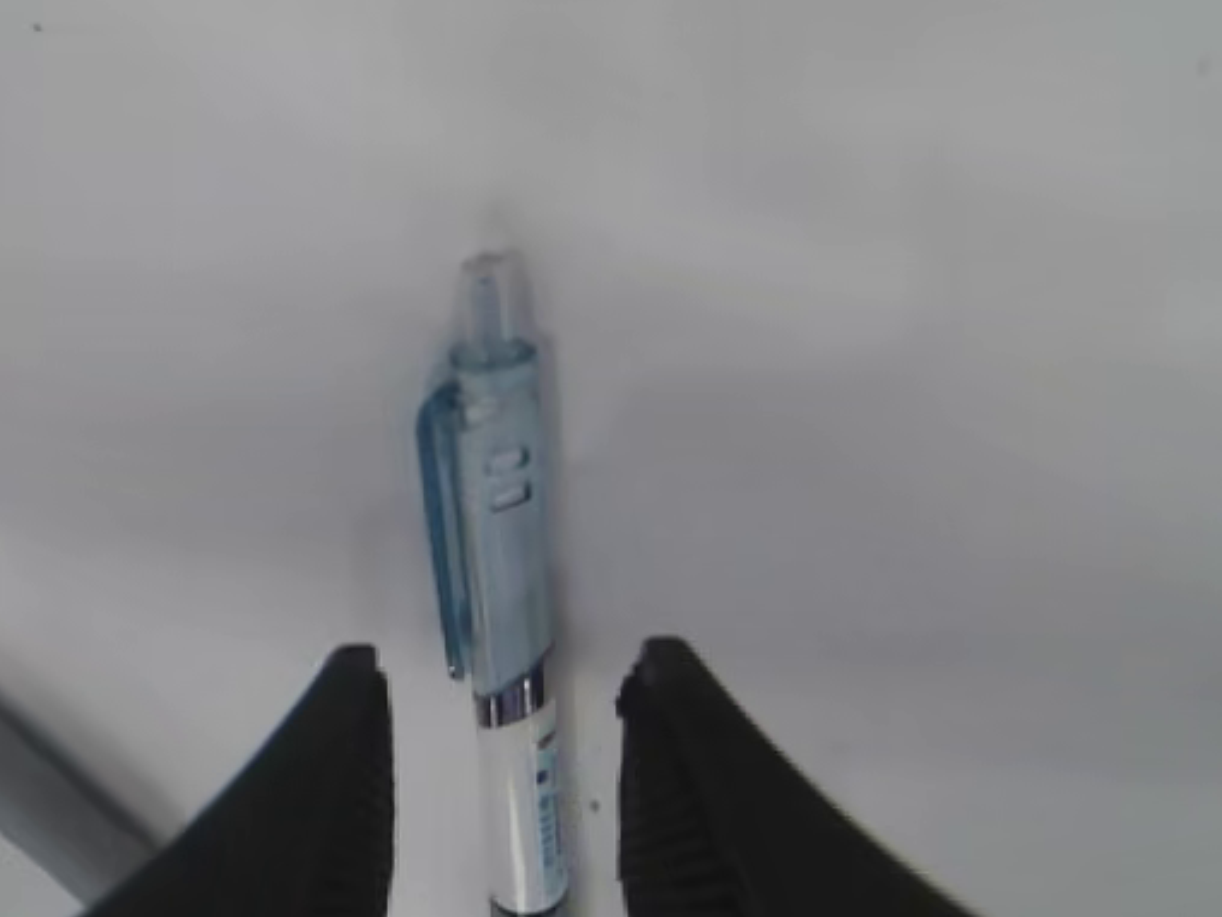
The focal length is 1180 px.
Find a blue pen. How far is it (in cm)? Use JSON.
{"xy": [482, 419], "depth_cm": 14.4}
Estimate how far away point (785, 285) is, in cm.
14.4
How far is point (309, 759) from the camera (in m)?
0.092
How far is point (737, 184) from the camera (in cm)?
14.0
